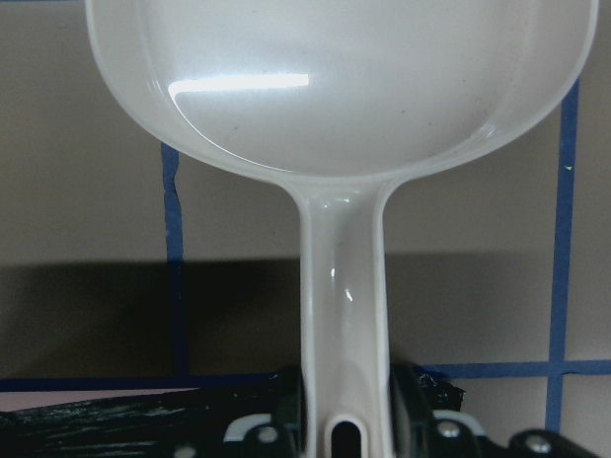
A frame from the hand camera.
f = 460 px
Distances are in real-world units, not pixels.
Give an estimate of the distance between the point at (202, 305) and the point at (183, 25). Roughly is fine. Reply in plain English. Approximately 161 millimetres.
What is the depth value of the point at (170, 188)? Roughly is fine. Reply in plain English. About 280 millimetres.
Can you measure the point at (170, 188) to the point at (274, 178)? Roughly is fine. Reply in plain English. Close to 122 millimetres.
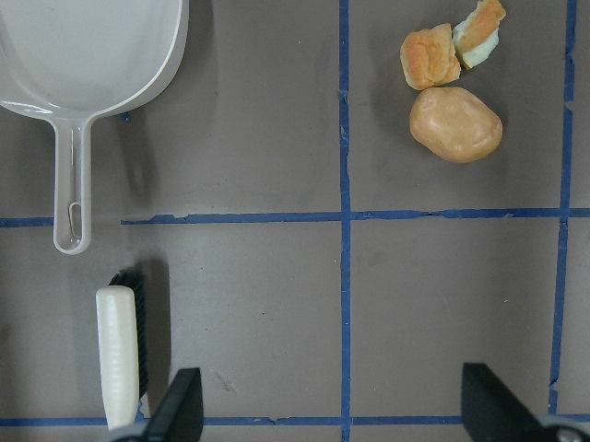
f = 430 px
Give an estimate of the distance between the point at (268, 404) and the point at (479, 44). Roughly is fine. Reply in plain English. Approximately 446 millimetres.
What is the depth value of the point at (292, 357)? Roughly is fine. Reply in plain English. About 490 millimetres.
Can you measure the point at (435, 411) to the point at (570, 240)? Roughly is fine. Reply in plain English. Close to 243 millimetres.
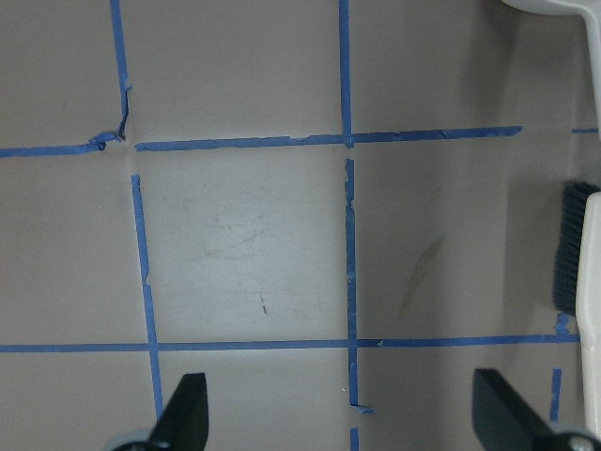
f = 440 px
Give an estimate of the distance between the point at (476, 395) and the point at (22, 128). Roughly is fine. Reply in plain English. Approximately 529 millimetres.
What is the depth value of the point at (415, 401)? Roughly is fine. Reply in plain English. About 529 millimetres.
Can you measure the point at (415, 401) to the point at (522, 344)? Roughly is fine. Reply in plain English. Close to 143 millimetres.
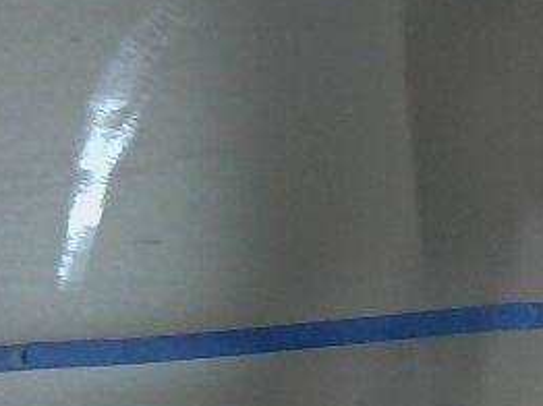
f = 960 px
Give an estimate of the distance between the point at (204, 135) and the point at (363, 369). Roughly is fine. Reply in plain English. Approximately 103 millimetres.
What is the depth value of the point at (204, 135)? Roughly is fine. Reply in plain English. About 341 millimetres.
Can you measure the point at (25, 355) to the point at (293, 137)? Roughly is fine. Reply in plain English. Close to 127 millimetres.
